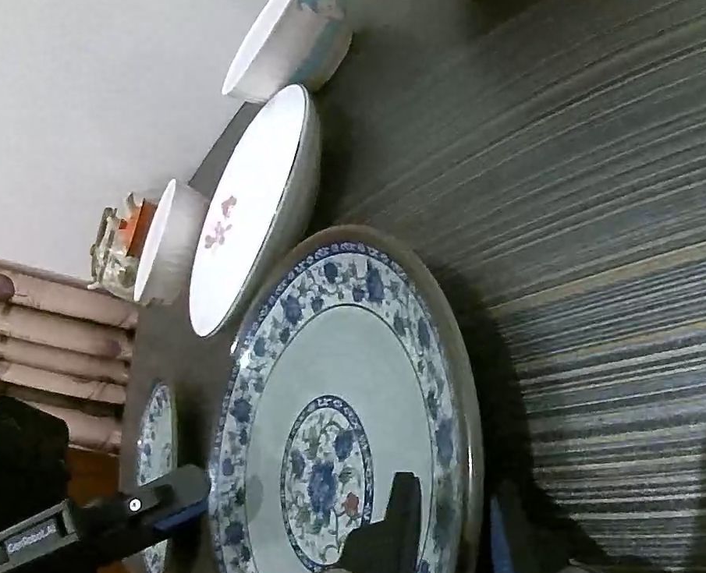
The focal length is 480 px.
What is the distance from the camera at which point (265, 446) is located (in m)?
0.231

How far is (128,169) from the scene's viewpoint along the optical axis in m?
0.709

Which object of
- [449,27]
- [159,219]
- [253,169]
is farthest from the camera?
[159,219]

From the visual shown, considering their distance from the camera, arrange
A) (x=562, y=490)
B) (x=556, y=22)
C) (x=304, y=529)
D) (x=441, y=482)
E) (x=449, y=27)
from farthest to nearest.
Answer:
1. (x=449, y=27)
2. (x=304, y=529)
3. (x=556, y=22)
4. (x=441, y=482)
5. (x=562, y=490)

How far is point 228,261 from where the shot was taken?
1.156ft

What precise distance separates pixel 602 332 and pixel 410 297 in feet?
0.200

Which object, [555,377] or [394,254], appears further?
[394,254]

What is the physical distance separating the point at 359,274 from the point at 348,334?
0.025m

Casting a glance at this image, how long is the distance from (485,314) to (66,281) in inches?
49.03

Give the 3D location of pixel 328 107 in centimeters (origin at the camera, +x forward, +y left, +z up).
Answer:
(30.6, 2.0, 11.9)

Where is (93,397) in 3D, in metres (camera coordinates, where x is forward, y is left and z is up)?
(1.078, 0.676, -0.246)

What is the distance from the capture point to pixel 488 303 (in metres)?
0.146

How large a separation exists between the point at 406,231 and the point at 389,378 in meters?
0.062

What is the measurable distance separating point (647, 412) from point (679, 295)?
0.030 metres

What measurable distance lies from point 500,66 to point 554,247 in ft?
0.300

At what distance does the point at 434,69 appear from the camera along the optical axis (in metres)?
0.215

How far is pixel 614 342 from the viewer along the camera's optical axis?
107mm

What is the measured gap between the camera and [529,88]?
158 millimetres

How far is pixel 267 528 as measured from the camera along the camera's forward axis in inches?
8.32

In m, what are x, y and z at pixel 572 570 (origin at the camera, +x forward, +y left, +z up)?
(0.067, -0.037, -0.049)

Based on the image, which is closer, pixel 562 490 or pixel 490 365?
pixel 562 490

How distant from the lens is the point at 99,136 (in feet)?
2.079

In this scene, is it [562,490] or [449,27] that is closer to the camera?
[562,490]
